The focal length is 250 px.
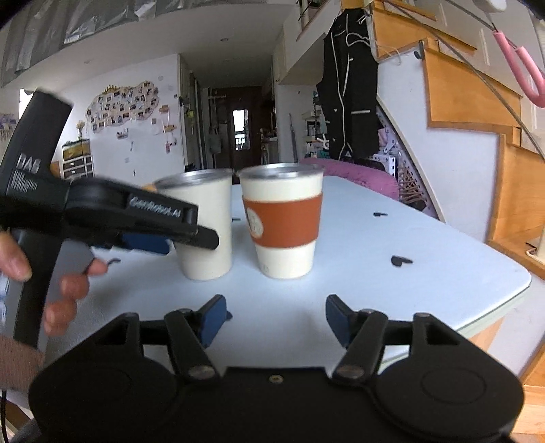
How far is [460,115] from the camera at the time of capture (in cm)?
51.6

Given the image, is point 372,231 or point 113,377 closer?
point 113,377

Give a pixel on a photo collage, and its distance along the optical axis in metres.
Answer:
(123, 107), 2.098 metres

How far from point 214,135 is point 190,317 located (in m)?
4.429

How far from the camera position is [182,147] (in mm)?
2397

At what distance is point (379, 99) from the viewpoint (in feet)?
2.379

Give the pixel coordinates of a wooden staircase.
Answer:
[477, 85]

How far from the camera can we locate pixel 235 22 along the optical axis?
1.538 metres

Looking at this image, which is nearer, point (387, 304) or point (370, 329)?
point (370, 329)

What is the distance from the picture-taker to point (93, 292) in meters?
0.229

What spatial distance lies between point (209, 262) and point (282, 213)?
92mm

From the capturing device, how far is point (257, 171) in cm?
25.4

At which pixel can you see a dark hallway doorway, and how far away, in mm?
(235,129), 4263 mm

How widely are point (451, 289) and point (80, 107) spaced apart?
3368 mm

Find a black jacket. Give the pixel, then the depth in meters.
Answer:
(348, 102), 0.866 meters

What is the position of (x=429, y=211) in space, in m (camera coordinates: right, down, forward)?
(0.427, -0.071, 0.623)

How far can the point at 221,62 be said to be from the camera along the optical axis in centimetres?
257.7

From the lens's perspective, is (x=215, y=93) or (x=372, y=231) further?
(x=215, y=93)

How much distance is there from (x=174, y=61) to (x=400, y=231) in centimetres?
280.6

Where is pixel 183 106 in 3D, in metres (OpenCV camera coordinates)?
(-1.010, -1.377, 2.309)

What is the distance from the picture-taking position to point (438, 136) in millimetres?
511
